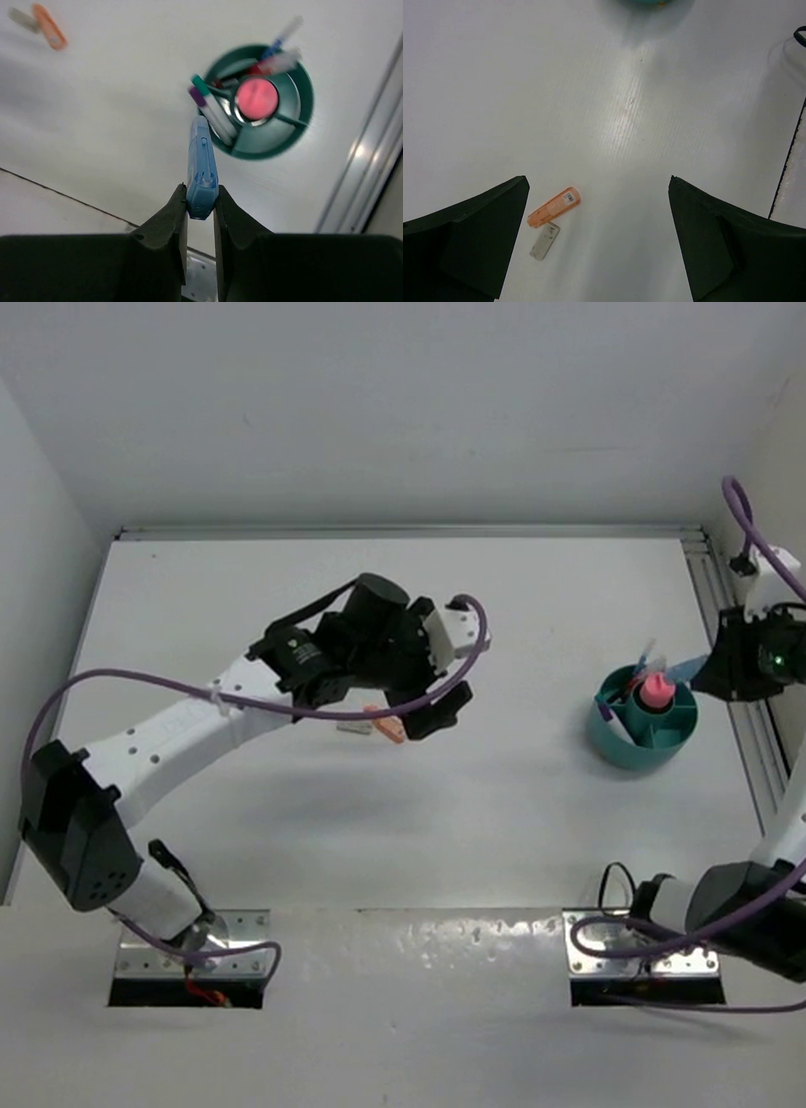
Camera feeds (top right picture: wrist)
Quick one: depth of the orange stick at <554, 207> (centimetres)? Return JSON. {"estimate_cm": 35.5}
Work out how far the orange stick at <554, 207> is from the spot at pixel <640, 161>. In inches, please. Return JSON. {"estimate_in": 5.6}
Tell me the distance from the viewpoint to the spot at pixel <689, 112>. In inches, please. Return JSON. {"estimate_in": 14.0}
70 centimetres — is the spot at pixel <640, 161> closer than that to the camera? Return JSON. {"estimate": true}
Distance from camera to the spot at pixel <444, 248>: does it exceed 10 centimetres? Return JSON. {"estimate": false}
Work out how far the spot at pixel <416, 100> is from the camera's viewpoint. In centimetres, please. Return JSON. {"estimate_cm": 39.1}
